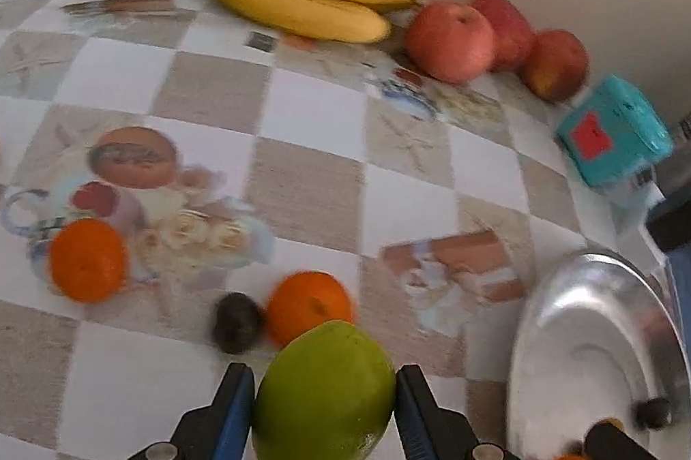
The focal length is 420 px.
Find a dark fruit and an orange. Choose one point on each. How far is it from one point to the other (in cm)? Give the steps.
Dark fruit: pixel (237, 317), depth ≈ 17.2 cm
Orange: pixel (90, 255), depth ≈ 15.5 cm
Offset across the image ≈ 6.6 cm
Depth offset = 17.2 - 15.5 = 1.7 cm
Straight-line distance = sqrt(offset across the image^2 + depth offset^2) = sqrt(6.6^2 + 1.7^2) = 6.8 cm
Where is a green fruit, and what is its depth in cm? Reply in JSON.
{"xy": [325, 401], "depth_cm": 10.4}
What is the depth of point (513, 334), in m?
0.236
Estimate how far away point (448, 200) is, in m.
0.261
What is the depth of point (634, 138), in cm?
27.1
